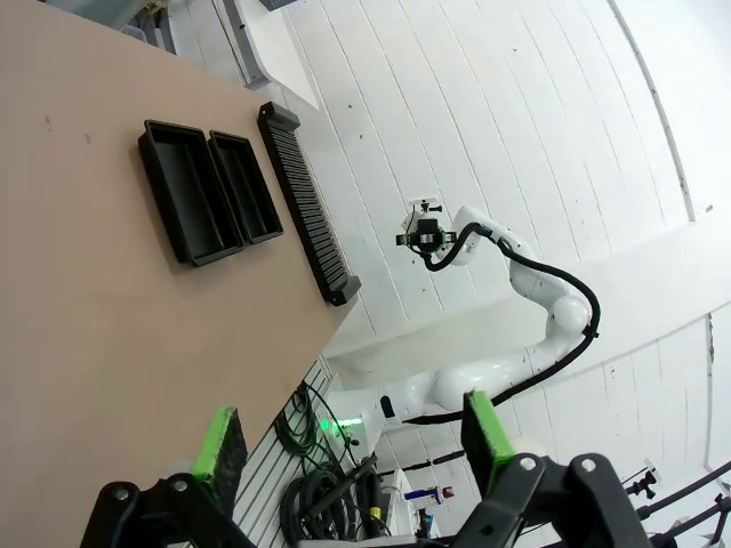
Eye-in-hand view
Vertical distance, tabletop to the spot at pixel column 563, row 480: 308 mm
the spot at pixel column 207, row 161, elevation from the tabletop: 27 mm
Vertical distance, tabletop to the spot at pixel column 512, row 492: 294 mm
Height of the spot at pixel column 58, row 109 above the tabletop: 0 mm
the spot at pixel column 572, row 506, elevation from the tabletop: 308 mm
